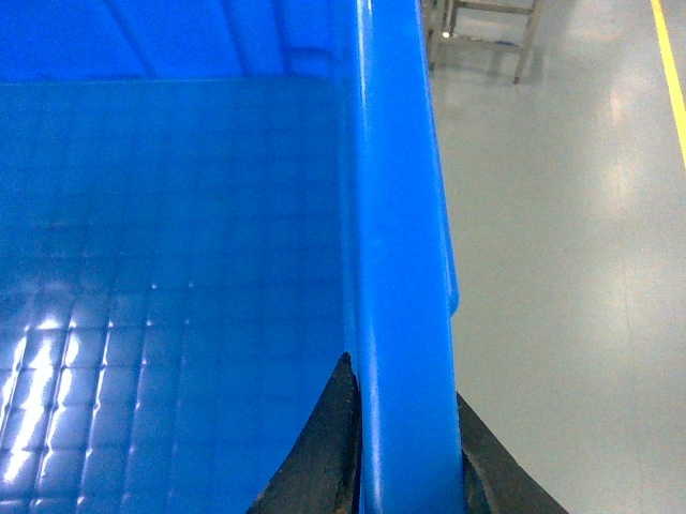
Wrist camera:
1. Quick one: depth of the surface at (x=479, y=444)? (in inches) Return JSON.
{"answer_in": 2.7}
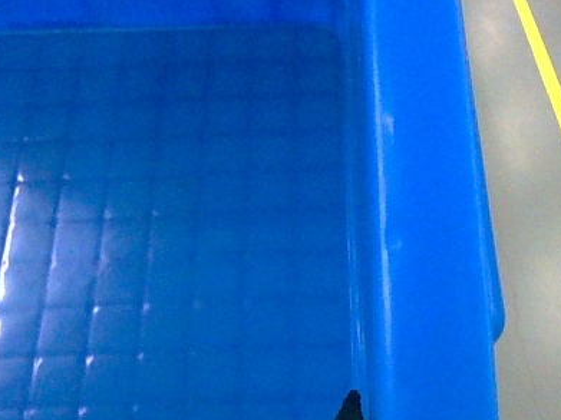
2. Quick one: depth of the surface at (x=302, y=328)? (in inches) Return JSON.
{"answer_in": 9.2}
